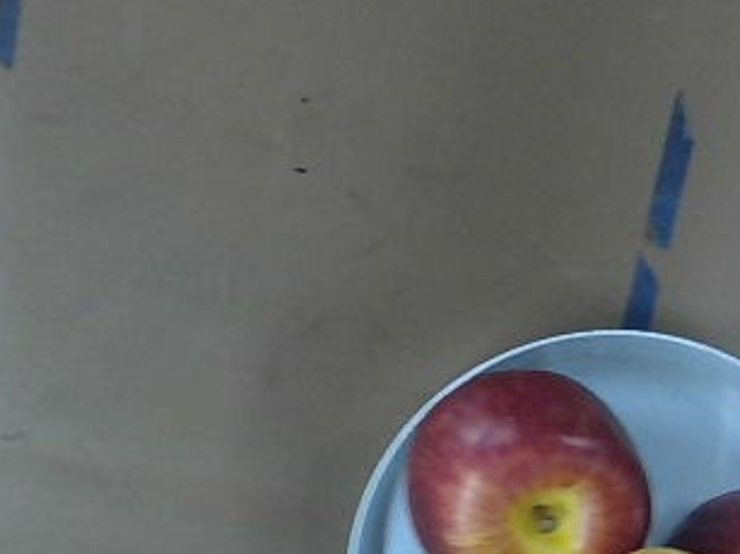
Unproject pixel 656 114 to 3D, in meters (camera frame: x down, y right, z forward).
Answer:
(-0.056, 0.098, 0.396)

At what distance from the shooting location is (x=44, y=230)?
387mm

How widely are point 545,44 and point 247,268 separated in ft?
0.419

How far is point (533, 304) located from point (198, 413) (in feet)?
0.411

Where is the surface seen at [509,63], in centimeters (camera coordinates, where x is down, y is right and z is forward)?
(-7.2, 4.7, 39.1)

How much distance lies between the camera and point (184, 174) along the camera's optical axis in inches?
15.28

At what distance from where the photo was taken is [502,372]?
362 mm

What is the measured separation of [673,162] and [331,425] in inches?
5.93

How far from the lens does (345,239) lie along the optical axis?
0.394m

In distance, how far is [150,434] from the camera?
1.301ft

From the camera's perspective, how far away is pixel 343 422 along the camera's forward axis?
0.400m

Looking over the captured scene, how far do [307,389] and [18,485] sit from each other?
11.1cm

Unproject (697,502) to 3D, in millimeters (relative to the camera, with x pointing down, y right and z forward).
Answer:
(81, 118, 406)

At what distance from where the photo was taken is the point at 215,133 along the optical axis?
1.271 feet

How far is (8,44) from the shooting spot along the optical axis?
380 mm

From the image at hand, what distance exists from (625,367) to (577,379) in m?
0.017

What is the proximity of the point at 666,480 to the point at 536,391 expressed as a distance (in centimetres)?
9.0

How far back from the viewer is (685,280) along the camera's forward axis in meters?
0.402
